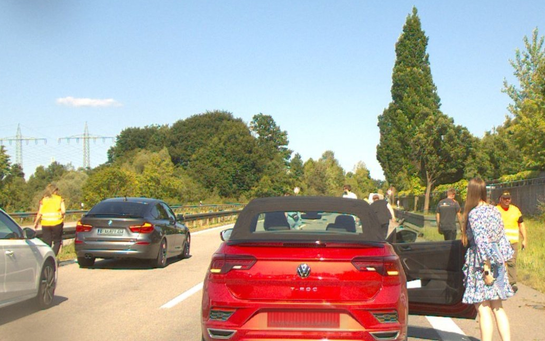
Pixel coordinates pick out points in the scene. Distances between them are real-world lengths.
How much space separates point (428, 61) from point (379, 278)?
59896 mm

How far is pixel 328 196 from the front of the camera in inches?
317

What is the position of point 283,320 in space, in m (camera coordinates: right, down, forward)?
(0.09, 1.14, 6.80)

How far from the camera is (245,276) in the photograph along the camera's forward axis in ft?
22.7

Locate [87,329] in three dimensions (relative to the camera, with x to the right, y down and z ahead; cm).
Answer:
(-214, 176, 1008)

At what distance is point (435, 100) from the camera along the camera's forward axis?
64783 millimetres

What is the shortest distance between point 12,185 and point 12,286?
6655cm

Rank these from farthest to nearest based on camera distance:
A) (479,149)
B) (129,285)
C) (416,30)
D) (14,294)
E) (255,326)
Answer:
(416,30), (479,149), (129,285), (14,294), (255,326)

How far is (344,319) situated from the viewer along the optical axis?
6776 millimetres

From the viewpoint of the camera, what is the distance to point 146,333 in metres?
9.90

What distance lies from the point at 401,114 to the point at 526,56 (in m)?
21.0

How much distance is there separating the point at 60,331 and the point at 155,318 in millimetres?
1377

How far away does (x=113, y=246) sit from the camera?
17947 mm

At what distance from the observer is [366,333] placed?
6.73 m

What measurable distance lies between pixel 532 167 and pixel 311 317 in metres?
34.9

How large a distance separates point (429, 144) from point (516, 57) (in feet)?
37.8

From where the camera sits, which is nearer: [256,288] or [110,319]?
[256,288]

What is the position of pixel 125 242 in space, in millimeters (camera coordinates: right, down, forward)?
(-3046, 1433, 17997)

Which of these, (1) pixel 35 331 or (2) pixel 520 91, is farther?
(2) pixel 520 91

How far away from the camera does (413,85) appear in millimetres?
63362

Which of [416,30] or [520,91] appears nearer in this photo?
[520,91]

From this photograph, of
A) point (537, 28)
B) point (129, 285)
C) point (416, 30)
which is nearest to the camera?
point (129, 285)

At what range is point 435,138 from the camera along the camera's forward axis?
179 feet
